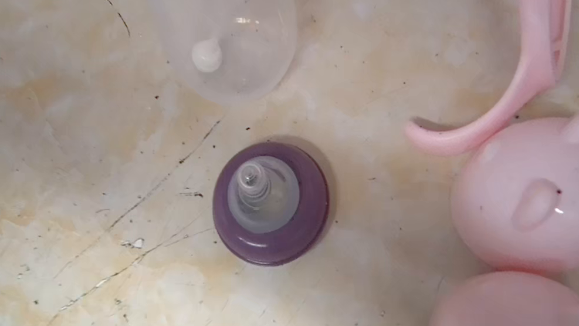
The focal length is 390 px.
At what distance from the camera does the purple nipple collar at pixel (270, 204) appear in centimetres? 20.8 centimetres
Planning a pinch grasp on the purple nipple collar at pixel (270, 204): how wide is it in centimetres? 6.4 centimetres
